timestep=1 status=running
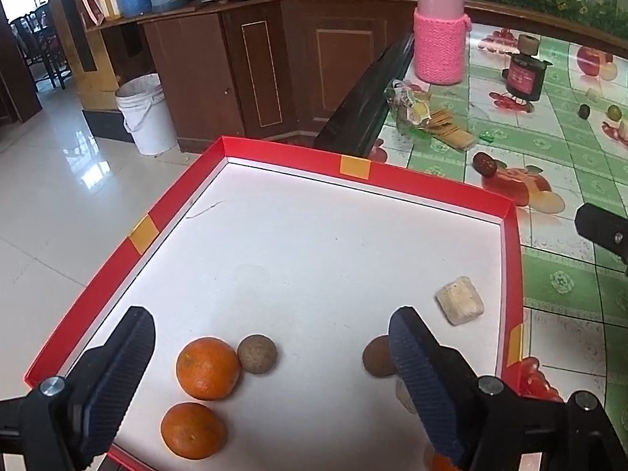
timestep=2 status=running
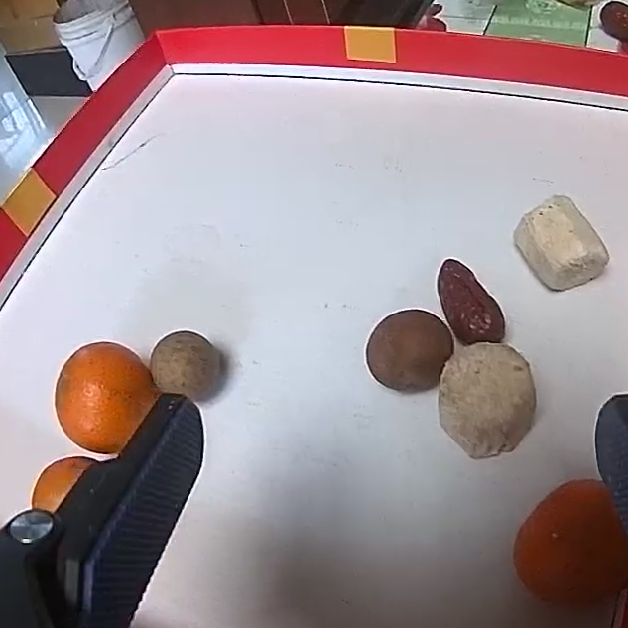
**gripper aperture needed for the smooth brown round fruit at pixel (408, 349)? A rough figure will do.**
1 inch

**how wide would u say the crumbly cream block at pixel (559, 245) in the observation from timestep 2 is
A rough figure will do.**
It measures about 1 inch.

